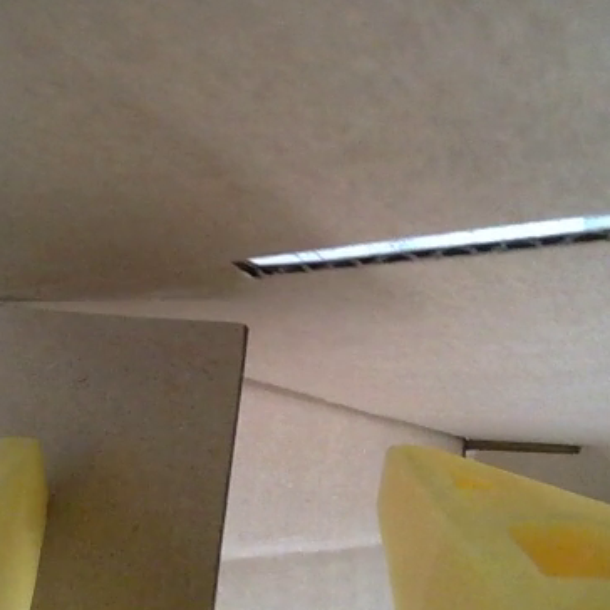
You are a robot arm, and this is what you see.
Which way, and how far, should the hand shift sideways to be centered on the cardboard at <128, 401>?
Left: 1.3 cm
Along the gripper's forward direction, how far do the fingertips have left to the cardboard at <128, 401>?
0.6 cm
